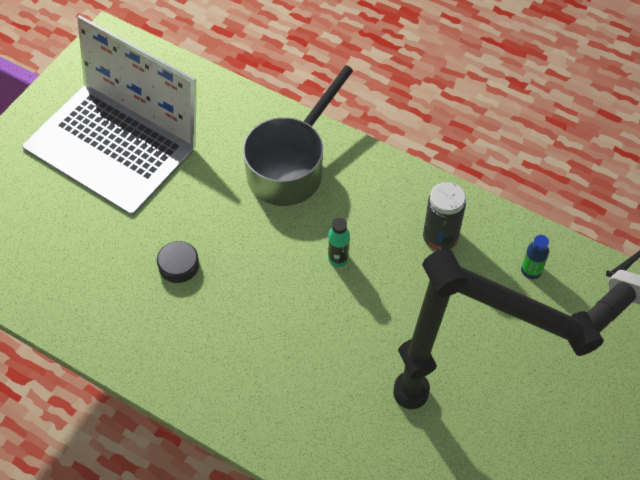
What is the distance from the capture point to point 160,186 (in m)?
2.24

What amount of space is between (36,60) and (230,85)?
1.45 m

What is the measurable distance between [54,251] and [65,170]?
200 millimetres

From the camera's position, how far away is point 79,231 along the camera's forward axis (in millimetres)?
2179

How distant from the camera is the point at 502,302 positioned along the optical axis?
1638 millimetres

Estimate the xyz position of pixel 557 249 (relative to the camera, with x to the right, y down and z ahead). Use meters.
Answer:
(0.497, 0.020, 2.156)

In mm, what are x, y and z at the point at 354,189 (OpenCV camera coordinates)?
(75, -110, 2237)

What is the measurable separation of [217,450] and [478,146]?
177.1 centimetres

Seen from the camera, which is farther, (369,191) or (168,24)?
(168,24)

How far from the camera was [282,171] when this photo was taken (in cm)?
225.7

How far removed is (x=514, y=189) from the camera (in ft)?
10.80

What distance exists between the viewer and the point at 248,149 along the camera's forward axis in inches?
87.50

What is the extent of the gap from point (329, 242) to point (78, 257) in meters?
0.53

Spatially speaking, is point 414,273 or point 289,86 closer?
point 414,273

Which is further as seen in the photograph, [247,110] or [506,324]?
[247,110]

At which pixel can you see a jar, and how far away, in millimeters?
[444, 216], 2041 millimeters

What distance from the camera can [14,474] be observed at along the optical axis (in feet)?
9.16

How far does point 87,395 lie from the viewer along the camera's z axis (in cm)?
291.5
